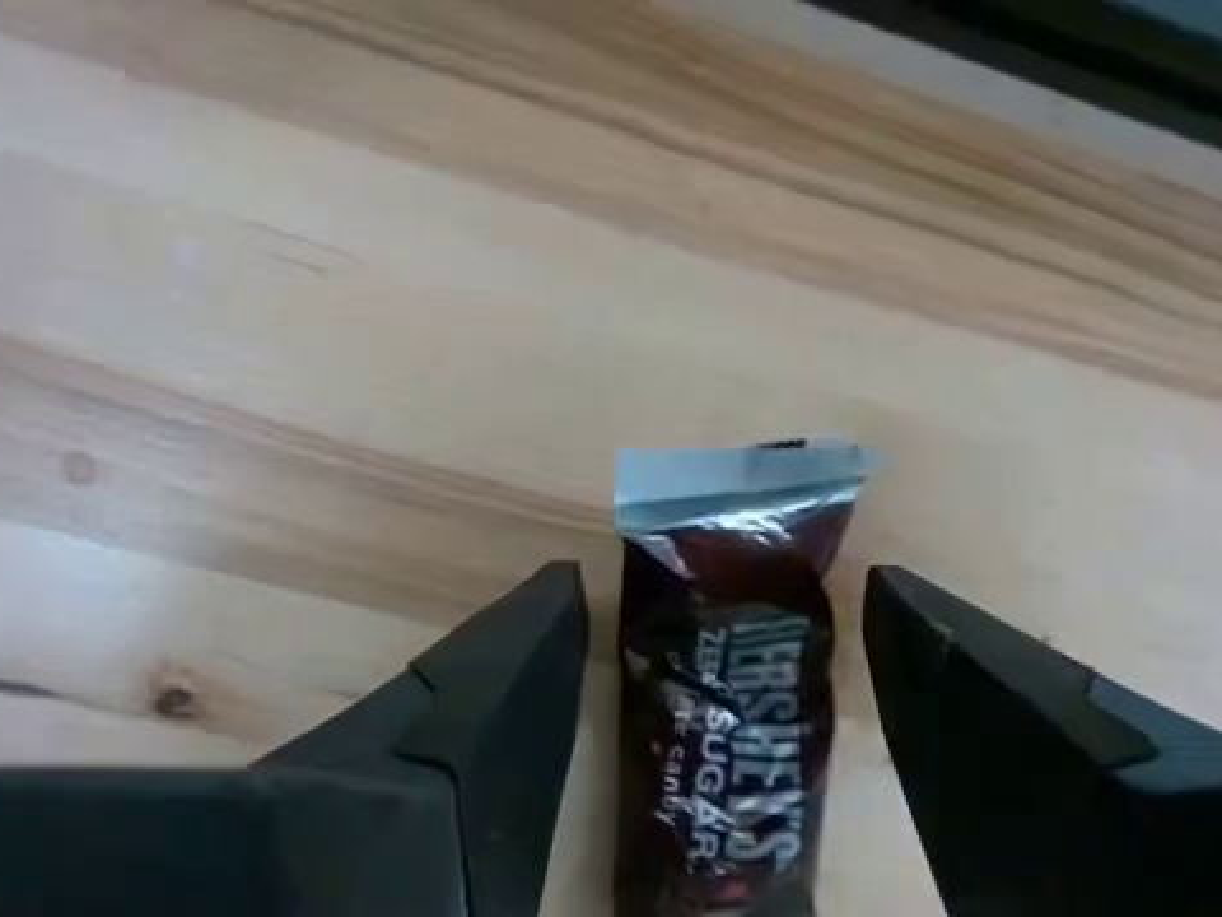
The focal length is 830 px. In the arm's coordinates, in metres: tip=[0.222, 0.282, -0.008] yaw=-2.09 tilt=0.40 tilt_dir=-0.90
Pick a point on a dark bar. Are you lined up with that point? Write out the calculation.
Dark bar: pixel (726, 668)
Where the gripper would land: (735, 608)
Offset right in the picture ≈ -0.004 m
Offset up in the picture ≈ -0.005 m
Picture right, in the arm's axes = (cos(yaw), sin(yaw)) = (cos(-2.09), sin(-2.09)) = (-0.496, -0.868)
Picture up, in the arm's axes = (-sin(yaw), cos(yaw)) = (0.868, -0.496)
Move = offset right × picture right + offset up × picture up = -0.004 × (-0.496, -0.868) + (-0.005) × (0.868, -0.496) = (-0.002, 0.006) m
New position = tip + move = (0.222, 0.282) + (-0.002, 0.006) = (0.220, 0.288) m
Length of the move = √((-0.002)² + 0.006²) = 0.006 m
Lined up (within 0.02 m)? 0.006 < 0.02, so yes
